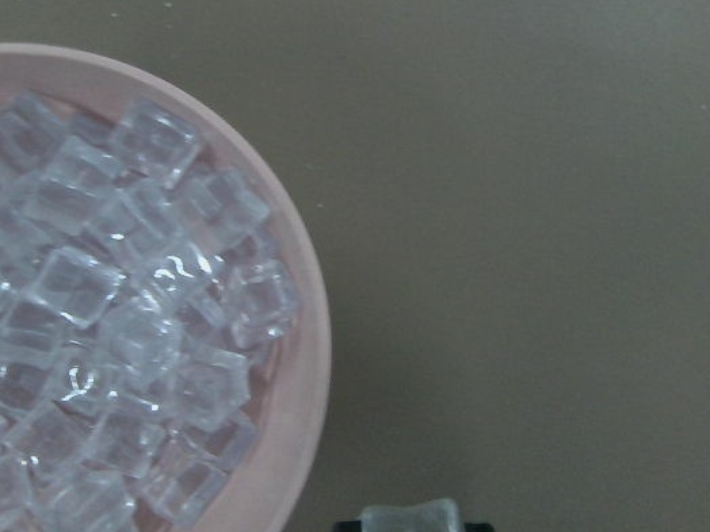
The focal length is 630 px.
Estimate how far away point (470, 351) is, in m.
0.302
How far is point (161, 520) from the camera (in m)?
0.238
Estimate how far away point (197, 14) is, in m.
0.301
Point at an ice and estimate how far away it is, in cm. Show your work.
Location: (156, 144)
Endpoints: (120, 122), (190, 163)
Size in pixels = √((190 - 120)² + (163 - 122)²) = 81 px
Real size ≈ 2.7 cm
Depth = focal length · real size / size in pixels = 630 · 2.7 / 81 = 21.0 cm
